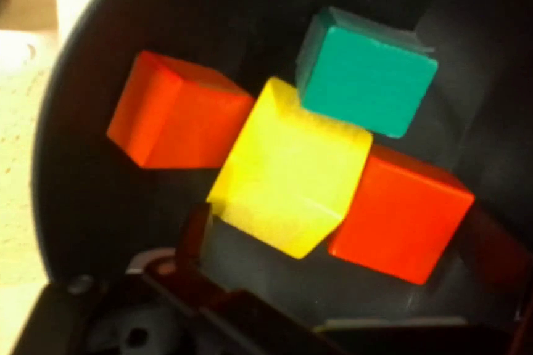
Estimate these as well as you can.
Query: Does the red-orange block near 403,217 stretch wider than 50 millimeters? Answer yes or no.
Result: No
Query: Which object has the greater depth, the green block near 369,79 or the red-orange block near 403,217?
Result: The red-orange block
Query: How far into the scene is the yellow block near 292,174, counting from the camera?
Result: 146 millimeters
